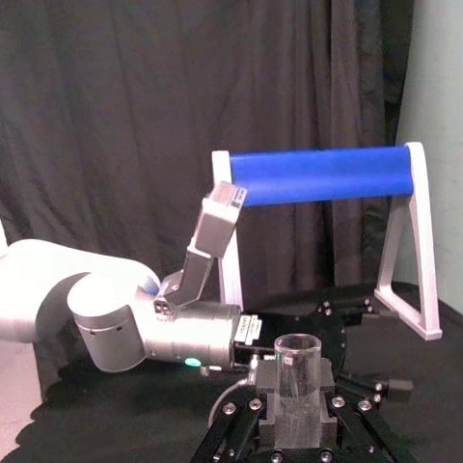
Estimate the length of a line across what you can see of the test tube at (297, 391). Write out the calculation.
Actual size ≈ 1.7 cm
Endpoints: (275, 391), (319, 391)
Apparent size = 319 - 275 = 44 px
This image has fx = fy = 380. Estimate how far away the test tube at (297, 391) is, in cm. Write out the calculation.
Distance = focal length * actual size / apparent size = 380 * 1.7 / 44 = 14.7 cm
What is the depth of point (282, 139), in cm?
107.3
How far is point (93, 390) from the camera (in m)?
0.466
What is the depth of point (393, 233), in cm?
61.7
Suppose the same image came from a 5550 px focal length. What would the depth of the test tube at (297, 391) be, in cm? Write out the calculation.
Distance = focal length * actual size / apparent size = 5550 * 1.7 / 44 = 214.4 cm
